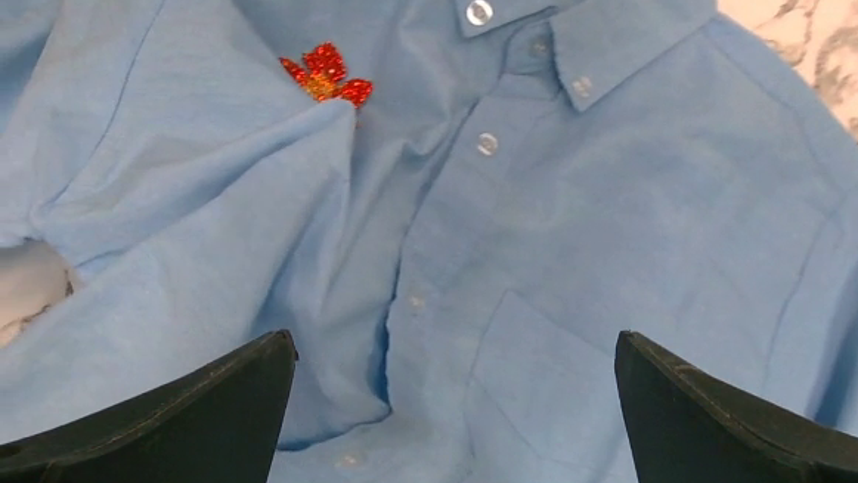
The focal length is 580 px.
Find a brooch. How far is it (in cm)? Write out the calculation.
Position in the image: (322, 81)
Edges: (305, 54), (358, 106)
Size in pixels = √((358 − 305)² + (106 − 54)²) = 74 px
Real size ≈ 3.4 cm
Distance = focal length × real size / size in pixels = 580 × 3.4 / 74 = 26.6 cm
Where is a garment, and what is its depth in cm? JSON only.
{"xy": [582, 161], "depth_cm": 28.9}
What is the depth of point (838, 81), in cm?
34.8
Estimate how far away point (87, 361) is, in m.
0.183
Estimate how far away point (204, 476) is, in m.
0.102
